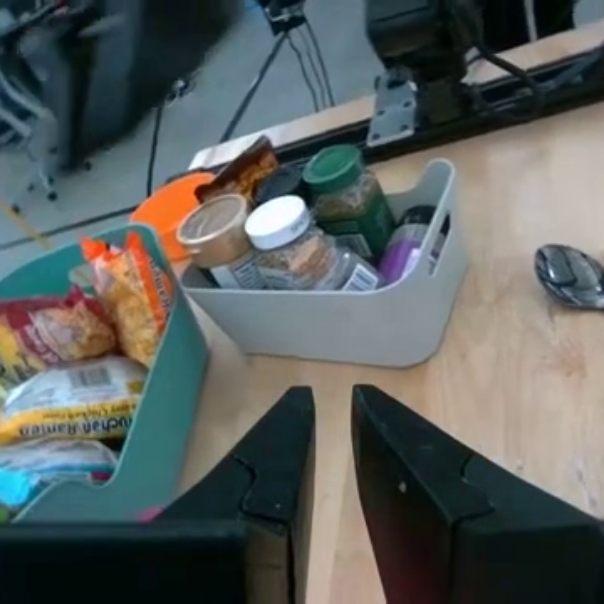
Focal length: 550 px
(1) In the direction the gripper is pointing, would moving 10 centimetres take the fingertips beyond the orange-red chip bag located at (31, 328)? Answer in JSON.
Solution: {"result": false}
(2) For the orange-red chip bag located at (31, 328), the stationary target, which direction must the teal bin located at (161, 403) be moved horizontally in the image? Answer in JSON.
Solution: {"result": "left"}
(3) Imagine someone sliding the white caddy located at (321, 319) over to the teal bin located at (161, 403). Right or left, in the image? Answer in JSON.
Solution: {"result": "left"}
